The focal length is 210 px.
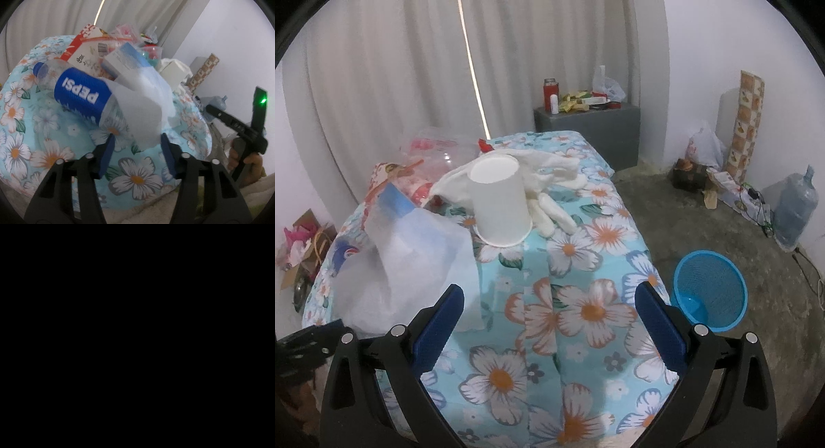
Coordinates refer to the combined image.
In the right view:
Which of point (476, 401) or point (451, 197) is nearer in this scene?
point (476, 401)

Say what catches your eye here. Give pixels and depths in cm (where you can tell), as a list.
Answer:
- grey cabinet (588, 127): 97.9 cm
- tablecloth (584, 310): 17.9 cm
- upturned white paper cup (500, 203): 20.4 cm
- water jug (794, 214)
- blue basket (709, 289): 52.4 cm

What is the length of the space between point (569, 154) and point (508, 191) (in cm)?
25.3

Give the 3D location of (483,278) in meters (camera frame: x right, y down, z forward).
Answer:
(-0.065, 0.052, 0.207)

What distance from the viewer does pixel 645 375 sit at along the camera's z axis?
12.7 cm

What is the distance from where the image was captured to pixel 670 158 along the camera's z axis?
1.15m

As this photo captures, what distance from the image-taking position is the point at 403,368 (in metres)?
0.04

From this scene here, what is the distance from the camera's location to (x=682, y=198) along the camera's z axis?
99.5 centimetres

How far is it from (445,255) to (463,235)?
0.03 metres

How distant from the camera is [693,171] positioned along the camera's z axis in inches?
37.37

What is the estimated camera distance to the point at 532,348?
15.6cm

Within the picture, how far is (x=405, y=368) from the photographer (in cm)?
4.2

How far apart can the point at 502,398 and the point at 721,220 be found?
120.5 cm

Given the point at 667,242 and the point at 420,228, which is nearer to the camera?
the point at 420,228

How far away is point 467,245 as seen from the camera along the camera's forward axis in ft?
0.67

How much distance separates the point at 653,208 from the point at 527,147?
787mm

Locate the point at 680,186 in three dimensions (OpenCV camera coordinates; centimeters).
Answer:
(77.8, -24.3, 104.6)
